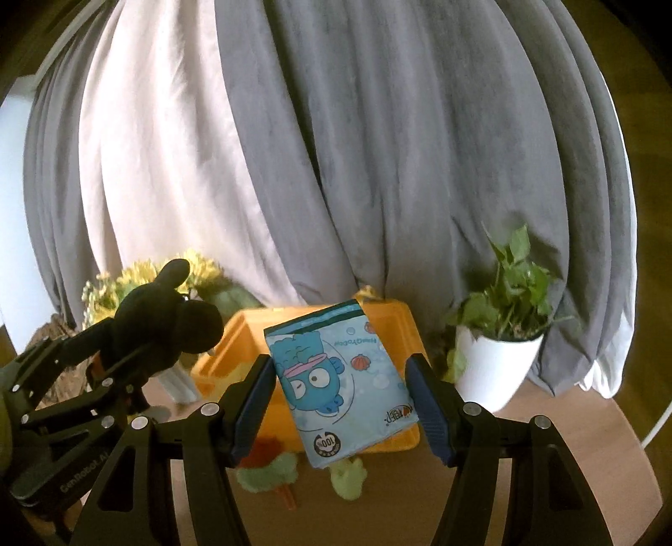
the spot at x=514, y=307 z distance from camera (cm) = 30.3
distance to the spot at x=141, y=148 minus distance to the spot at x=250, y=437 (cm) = 26.5
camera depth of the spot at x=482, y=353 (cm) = 28.6
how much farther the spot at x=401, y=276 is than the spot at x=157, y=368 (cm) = 28.2
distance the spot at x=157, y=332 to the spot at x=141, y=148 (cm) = 46.8
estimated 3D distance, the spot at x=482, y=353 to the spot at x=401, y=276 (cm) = 17.7
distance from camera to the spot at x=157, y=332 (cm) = 12.3
